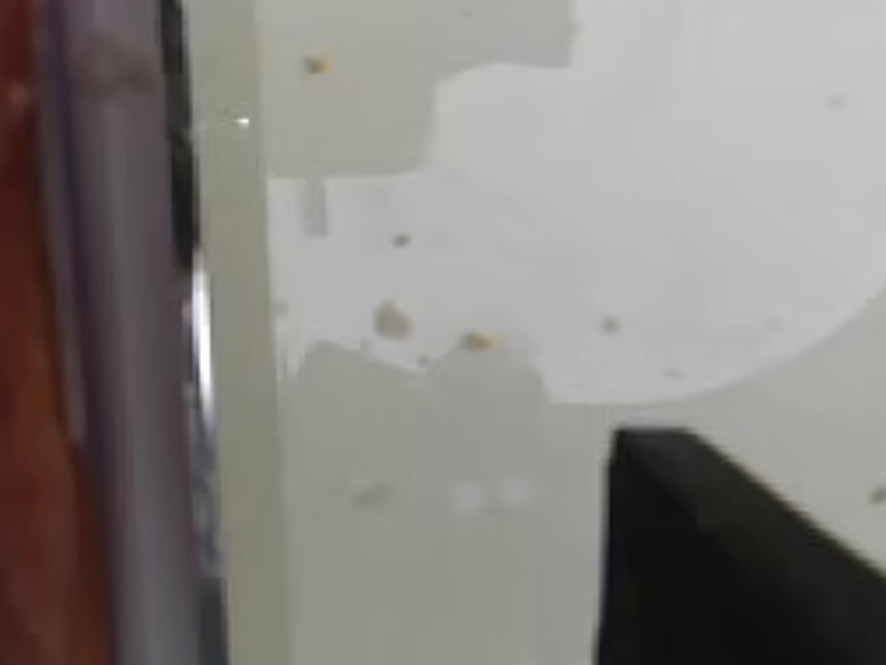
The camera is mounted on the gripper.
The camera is seven inches above the table.
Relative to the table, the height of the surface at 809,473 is zero inches.
